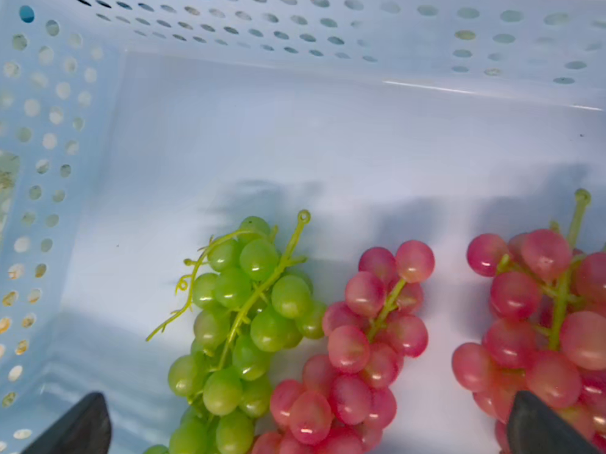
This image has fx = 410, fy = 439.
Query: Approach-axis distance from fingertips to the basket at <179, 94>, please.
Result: 0.192 meters.
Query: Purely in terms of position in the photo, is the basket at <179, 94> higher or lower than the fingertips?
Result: Higher.
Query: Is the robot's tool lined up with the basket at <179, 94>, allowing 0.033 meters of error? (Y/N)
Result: N.
